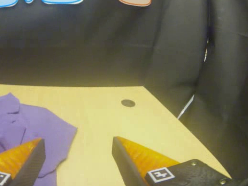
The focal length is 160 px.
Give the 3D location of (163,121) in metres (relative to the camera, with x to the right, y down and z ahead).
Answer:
(0.127, 0.101, 0.464)

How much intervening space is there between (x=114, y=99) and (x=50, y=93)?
0.727 feet

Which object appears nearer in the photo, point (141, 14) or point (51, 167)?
point (51, 167)

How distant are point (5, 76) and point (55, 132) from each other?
353 mm

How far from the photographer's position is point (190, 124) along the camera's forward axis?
750mm

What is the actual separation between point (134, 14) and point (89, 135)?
0.50m

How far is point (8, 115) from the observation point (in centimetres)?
31.2

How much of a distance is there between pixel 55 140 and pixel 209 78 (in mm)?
678

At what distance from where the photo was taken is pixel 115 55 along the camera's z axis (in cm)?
57.9

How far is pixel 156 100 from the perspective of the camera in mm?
576

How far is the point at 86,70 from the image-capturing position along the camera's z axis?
561 millimetres

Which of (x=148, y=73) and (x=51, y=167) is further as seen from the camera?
(x=148, y=73)

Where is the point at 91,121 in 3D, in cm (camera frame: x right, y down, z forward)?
(-8.3, 8.9, 40.7)

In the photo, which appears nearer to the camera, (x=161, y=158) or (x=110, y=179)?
(x=161, y=158)

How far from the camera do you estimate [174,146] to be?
374 mm

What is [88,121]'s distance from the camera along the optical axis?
40.4cm

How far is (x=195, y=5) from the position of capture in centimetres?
55.6

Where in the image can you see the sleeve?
(52, 133)
